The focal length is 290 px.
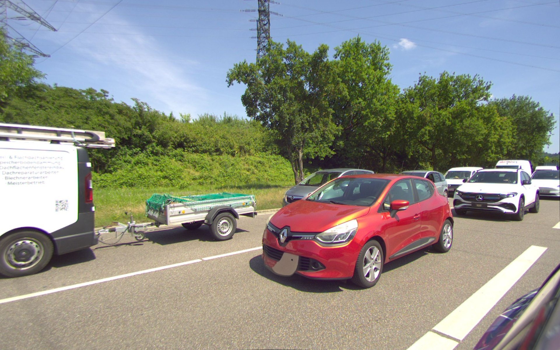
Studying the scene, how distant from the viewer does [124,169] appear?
17.3 metres

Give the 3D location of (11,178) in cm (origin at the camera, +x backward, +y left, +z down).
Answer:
(-406, 371, 9)

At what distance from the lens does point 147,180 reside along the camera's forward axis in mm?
16519

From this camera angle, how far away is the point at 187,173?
1951cm

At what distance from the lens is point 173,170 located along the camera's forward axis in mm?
17989

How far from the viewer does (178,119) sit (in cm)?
2694

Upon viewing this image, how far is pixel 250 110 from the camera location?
14364 millimetres

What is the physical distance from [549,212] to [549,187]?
7.27 m

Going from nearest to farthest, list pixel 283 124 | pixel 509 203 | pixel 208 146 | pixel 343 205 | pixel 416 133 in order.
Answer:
pixel 343 205, pixel 509 203, pixel 283 124, pixel 208 146, pixel 416 133

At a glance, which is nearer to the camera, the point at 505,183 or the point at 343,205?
the point at 343,205

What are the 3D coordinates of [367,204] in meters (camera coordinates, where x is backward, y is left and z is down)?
(-4.03, -1.27, 0.44)

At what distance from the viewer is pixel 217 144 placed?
2474cm

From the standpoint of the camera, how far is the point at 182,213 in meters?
5.93

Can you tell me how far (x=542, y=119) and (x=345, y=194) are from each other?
5571cm

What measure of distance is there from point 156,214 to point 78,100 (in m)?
14.2

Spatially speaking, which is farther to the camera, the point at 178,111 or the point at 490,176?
the point at 178,111

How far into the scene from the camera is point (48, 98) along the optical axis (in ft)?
50.9

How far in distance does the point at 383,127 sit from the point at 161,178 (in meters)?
23.2

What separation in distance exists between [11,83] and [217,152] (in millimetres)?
13971

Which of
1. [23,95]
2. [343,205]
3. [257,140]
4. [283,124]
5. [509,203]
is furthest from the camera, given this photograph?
[257,140]

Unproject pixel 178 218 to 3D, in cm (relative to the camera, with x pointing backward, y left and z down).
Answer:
(-588, 198, 90)

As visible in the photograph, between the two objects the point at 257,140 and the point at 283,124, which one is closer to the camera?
the point at 283,124

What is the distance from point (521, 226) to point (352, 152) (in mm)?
22450
